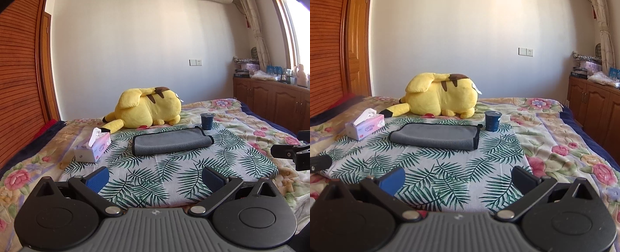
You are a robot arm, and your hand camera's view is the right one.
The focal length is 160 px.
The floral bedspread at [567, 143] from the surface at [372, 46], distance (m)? Approx. 2.187m.
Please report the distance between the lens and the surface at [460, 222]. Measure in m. Approx. 0.051m.
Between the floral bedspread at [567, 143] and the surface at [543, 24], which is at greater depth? The surface at [543, 24].
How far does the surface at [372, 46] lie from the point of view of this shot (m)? Approx. 1.618m.
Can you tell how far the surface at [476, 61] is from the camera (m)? Approx. 1.600m.
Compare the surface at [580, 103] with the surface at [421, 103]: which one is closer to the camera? The surface at [421, 103].
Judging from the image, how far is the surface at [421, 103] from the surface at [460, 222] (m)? Approx. 0.739m.
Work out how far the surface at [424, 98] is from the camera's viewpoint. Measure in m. Approx. 0.745m.
